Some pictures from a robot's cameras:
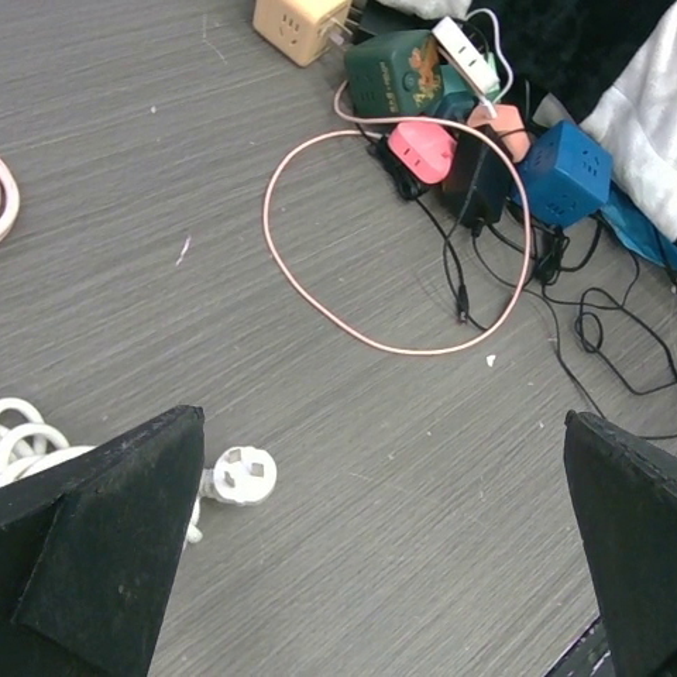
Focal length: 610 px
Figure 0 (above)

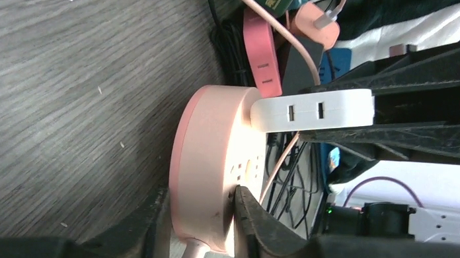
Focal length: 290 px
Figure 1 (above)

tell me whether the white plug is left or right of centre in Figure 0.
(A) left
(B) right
(B) right
